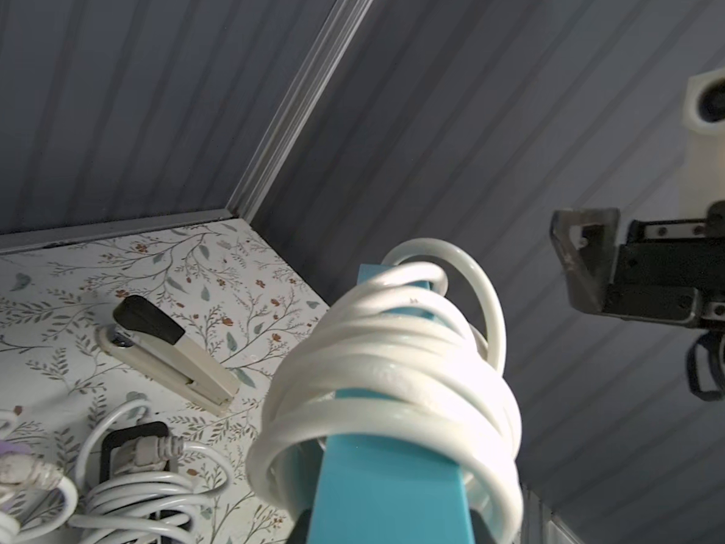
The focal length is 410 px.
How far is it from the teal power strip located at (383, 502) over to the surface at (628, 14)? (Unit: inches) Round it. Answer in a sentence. Between the teal power strip located at (383, 502) and the surface at (628, 14), the distance is 27 inches.
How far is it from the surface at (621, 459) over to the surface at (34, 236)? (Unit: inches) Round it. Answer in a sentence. Between the surface at (621, 459) and the surface at (34, 236), the distance is 34 inches.
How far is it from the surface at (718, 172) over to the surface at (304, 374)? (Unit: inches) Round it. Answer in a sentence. Between the surface at (718, 172) and the surface at (304, 374), the distance is 11 inches.
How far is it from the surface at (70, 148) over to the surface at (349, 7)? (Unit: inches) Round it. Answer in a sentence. Between the surface at (70, 148) and the surface at (349, 7), the distance is 17 inches.
